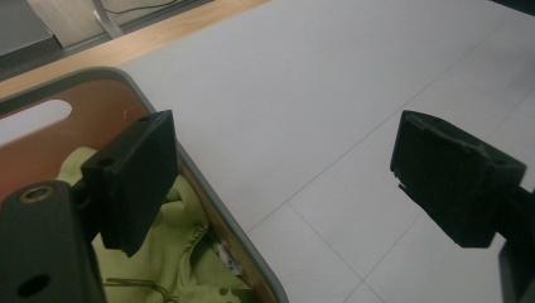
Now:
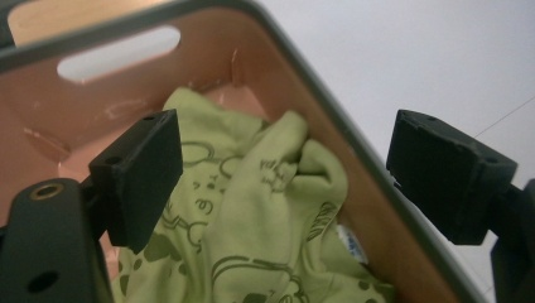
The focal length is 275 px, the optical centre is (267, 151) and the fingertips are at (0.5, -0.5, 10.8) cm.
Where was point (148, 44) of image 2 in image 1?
[43, 116]
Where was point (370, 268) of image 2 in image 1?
[244, 279]
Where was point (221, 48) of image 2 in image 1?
[112, 110]
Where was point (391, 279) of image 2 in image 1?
[255, 286]
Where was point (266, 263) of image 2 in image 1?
[134, 281]
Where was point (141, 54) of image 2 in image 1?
[38, 125]
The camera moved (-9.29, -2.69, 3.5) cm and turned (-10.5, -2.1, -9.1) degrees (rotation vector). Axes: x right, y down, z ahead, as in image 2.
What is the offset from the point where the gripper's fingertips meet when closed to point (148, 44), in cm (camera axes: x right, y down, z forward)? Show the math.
In image 1: (43, 116)
Lens distortion: small
With the camera's turn undone = (43, 116) rotated by (10.5, 2.1, 9.1) degrees = (61, 29)
Shift in x = 61 - 148 = -87 px
Pixels from centre = 61 - 267 = -206 px
Depth = (focal length * move right - pixels from centre * move ahead) / shift = (275 * (-9.29) - (-206) * 3.5) / (-87) = (-2554.75 - (-721)) / (-87) = -1833.75 / (-87) = 21.1 cm
Right of the camera = (x - centre x) * depth / focal length = (148 - 267) * 21.1 / 275 = -9.1 cm
Down from the camera = (y - centre y) * depth / focal length = (44 - 151) * 21.1 / 275 = -8.2 cm
From the fingertips = (right, down, depth) - fingertips = (-9.1, -8.2, 21.1) - (0.5, -0.5, 10.8) = (-9.6, -7.7, 10.3) cm
Between the fingers? no
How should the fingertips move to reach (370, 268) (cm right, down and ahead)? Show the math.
In image 1: (244, 279)
Lens distortion: small
With the camera's turn undone = (244, 279) rotated by (10.5, 2.1, 9.1) degrees = (240, 218)
Shift in x = 240 - 370 = -130 px
Pixels from centre = 240 - 267 = -27 px
Depth = (focal length * move right - pixels from centre * move ahead) / shift = (275 * (-9.29) - (-27) * 3.5) / (-130) = (-2554.75 - (-94.5)) / (-130) = -2460.25 / (-130) = 18.9 cm
Right of the camera = (x - centre x) * depth / focal length = (370 - 267) * 18.9 / 275 = 7.1 cm
Down from the camera = (y - centre y) * depth / focal length = (268 - 151) * 18.9 / 275 = 8.0 cm
From the fingertips = (right, down, depth) - fingertips = (7.1, 8.0, 18.9) - (0.5, -0.5, 10.8) = (6.6, 8.5, 8.1) cm
Between the fingers? no
